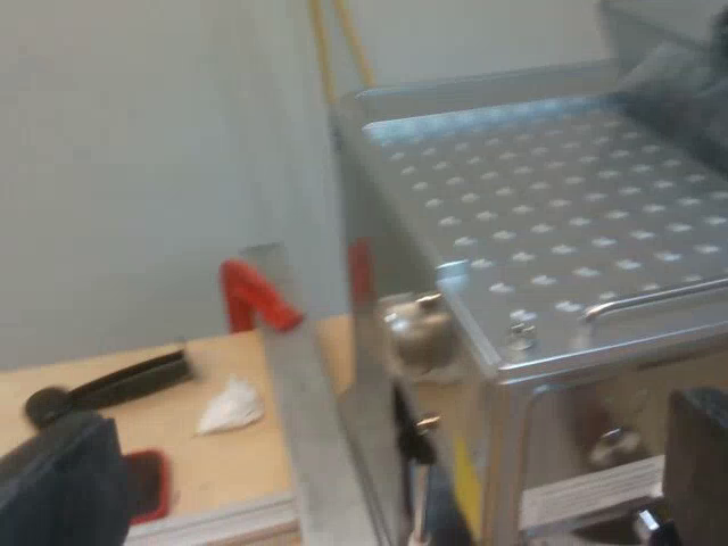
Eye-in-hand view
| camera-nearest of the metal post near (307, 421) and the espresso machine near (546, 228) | The espresso machine |
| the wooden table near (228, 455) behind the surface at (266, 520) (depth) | 3 in |
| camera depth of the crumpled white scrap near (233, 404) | 24 in |
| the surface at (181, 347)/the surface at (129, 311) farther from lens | The surface at (129, 311) |
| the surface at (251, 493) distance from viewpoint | 22 in |
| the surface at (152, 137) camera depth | 29 in |
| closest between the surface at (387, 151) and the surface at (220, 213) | The surface at (387, 151) |
